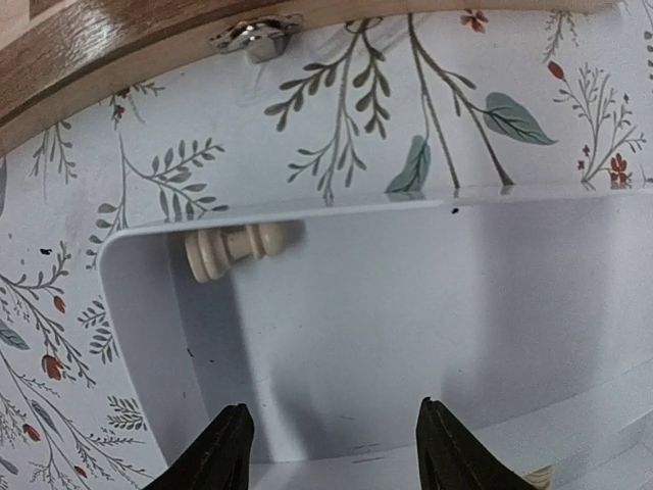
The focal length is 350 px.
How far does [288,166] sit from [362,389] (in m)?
0.078

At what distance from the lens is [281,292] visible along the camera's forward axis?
106mm

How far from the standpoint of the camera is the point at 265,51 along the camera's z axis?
0.089 metres

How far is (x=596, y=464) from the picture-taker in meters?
0.144

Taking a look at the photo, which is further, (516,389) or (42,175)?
(516,389)

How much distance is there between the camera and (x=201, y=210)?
0.101 m

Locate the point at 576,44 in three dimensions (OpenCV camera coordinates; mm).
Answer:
(99, -78, 98)

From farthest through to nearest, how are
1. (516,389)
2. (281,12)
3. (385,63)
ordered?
(516,389) → (385,63) → (281,12)

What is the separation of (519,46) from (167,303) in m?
0.146

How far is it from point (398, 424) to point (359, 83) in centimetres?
12.0

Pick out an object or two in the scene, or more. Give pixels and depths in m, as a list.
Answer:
- white plastic tray [408,306]: 0.110 m

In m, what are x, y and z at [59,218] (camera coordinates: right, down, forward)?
(-0.093, -0.008, 0.096)

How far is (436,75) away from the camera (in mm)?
98

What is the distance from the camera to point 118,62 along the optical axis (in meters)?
0.071

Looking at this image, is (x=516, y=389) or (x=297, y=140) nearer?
(x=297, y=140)

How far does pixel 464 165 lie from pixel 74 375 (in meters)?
0.165

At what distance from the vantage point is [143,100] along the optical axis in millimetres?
92

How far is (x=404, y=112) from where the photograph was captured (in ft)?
0.327
